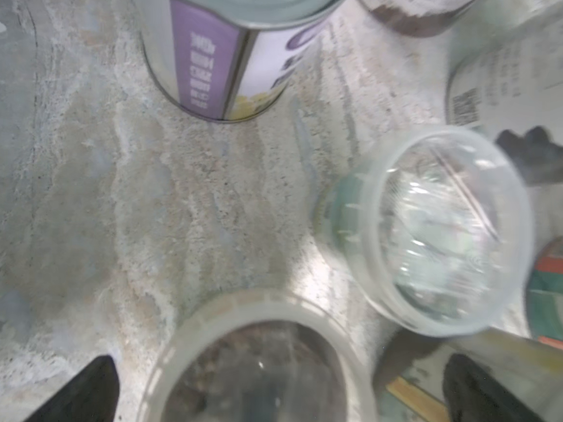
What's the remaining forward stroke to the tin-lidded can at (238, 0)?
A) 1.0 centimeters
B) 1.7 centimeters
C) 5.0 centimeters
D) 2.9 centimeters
D)
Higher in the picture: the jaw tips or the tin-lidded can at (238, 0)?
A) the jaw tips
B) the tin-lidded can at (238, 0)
B)
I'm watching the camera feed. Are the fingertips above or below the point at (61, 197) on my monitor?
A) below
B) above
A)
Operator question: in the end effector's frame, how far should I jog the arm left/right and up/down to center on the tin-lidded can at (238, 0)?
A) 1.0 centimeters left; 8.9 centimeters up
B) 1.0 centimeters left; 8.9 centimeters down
A)
